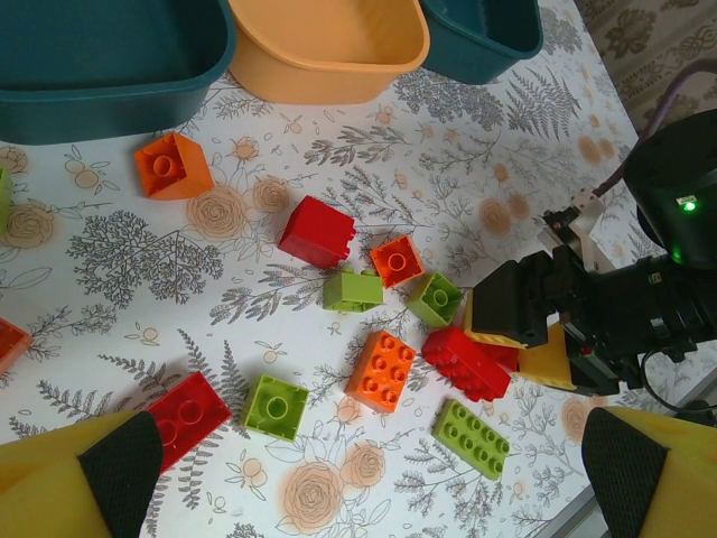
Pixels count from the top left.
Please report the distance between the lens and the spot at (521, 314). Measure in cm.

29cm.

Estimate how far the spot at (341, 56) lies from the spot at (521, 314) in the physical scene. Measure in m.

0.27m.

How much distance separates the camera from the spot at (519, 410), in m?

0.37m.

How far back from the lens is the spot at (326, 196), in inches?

13in.

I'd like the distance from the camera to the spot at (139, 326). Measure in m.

0.25m.

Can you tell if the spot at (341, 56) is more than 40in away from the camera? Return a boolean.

False

